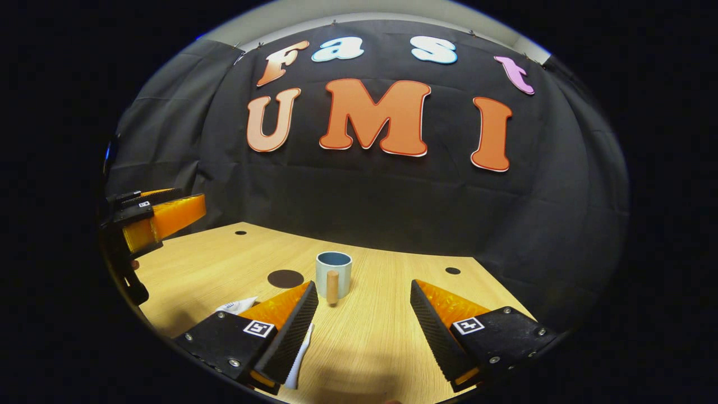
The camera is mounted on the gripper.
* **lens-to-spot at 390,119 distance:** 52.5 centimetres
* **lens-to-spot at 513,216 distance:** 50.9 centimetres
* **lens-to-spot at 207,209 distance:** 69.5 centimetres
